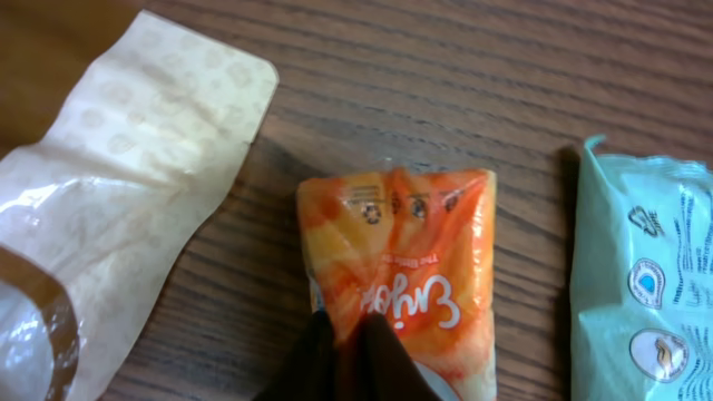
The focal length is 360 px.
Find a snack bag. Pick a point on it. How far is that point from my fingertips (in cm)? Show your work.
Where the fingertips would meet: pixel (352, 331), depth ≈ 9.5 cm
Snack bag: pixel (397, 227), depth ≈ 8.6 cm
Forward = object depth - fingertip depth = 8.6 - 9.5 = -0.9 cm
Right of the fingertips ≈ 1.1 cm
Down from the fingertips ≈ -2.8 cm
Distance = sqrt(forward^2 + right^2 + down^2) = sqrt((-0.9)^2 + 1.1^2 + (-2.8)^2) = 3.1 cm
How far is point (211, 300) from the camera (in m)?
0.106
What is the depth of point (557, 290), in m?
0.118
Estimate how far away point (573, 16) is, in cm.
12.5
